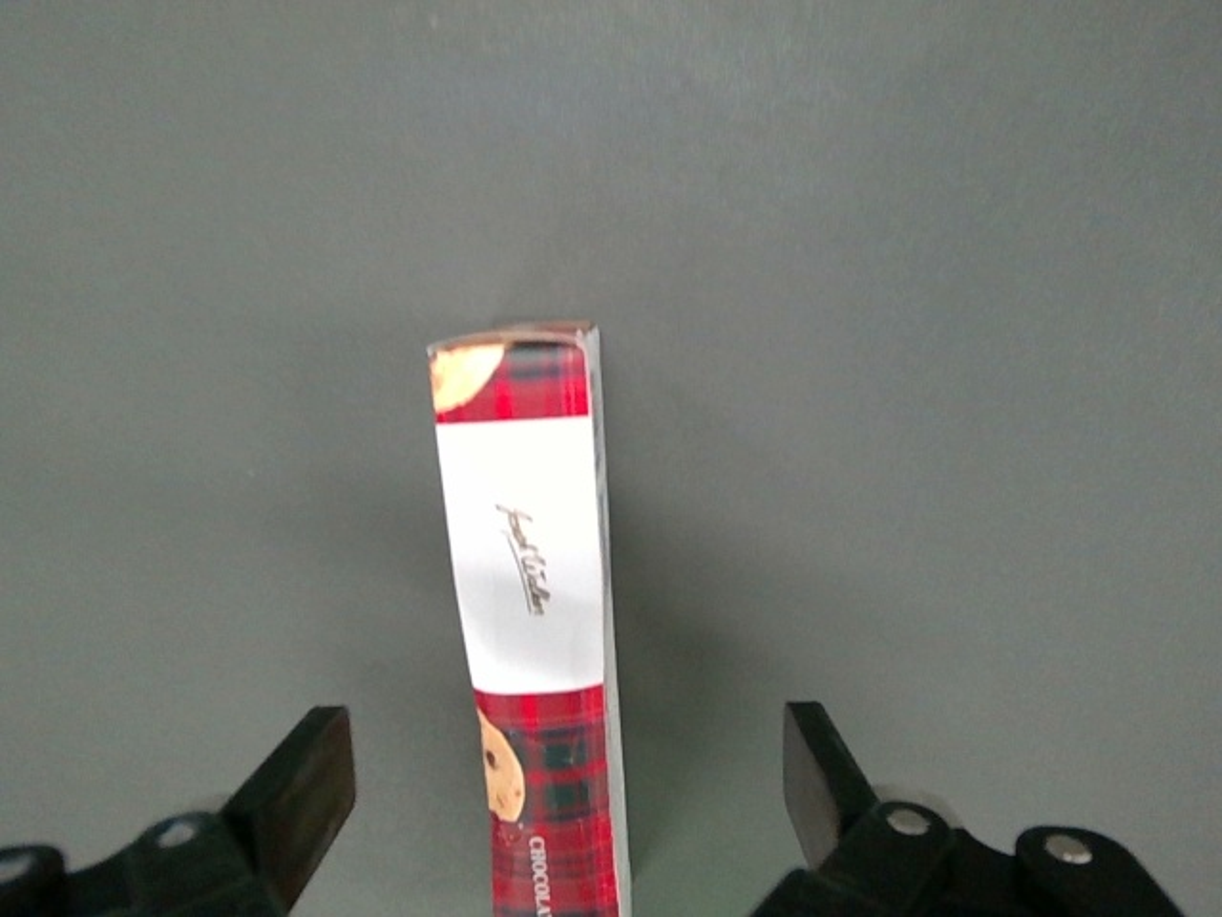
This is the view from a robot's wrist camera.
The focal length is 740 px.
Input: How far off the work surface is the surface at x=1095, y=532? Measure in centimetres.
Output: 0.0
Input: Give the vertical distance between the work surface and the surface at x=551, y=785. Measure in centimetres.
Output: 8.4
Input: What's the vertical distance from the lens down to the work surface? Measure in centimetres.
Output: 26.7
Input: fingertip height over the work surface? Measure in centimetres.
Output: 12.1
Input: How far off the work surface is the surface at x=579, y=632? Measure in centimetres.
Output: 8.0
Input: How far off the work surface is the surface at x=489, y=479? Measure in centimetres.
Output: 8.2
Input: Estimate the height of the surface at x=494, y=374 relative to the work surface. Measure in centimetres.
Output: 8.1
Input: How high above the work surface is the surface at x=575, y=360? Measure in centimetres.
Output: 7.9
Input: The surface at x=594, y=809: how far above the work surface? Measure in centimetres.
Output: 8.1
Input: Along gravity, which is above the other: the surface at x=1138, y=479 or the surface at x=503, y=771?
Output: surface at x=503, y=771
